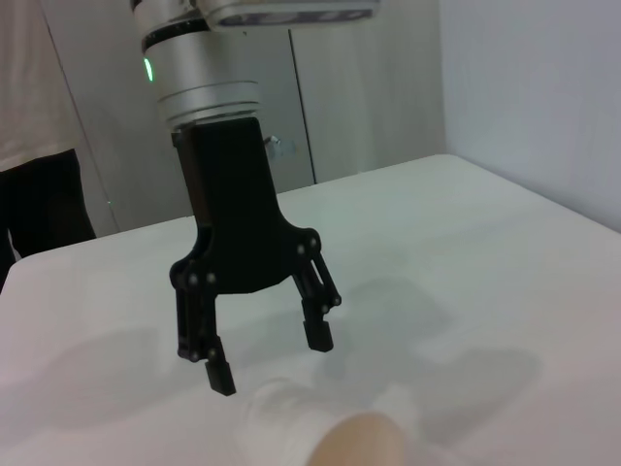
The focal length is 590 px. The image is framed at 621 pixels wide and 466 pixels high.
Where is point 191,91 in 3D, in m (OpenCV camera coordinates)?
(-0.063, -0.072, 0.297)

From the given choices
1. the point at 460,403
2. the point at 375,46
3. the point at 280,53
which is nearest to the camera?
the point at 460,403

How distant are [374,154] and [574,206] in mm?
703

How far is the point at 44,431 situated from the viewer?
0.428 meters

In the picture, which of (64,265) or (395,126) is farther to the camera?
(395,126)

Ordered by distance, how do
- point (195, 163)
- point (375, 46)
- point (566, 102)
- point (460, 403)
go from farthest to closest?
1. point (375, 46)
2. point (566, 102)
3. point (460, 403)
4. point (195, 163)

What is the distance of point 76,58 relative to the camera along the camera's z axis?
1627mm

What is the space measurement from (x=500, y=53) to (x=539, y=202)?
0.187 m

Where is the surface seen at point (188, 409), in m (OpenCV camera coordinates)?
(-0.093, 0.127, 0.430)

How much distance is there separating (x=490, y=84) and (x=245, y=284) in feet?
1.788

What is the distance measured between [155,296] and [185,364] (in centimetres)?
12.6

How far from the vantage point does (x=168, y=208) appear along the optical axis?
6.025 ft

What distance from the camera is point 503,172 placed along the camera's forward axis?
76.8 centimetres

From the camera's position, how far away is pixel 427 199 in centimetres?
72.3

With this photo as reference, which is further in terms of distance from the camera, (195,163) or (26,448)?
(26,448)

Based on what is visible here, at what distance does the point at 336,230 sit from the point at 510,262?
199 millimetres

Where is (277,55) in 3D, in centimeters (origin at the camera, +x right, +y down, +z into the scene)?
(-11.0, -49.0, 161.7)

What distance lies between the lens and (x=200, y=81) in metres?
0.297

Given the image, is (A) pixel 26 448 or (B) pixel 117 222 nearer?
(A) pixel 26 448

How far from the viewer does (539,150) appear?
27.19 inches

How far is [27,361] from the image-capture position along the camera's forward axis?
51.1 centimetres

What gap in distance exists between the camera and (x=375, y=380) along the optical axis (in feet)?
1.434

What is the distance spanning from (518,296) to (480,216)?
16.9 centimetres
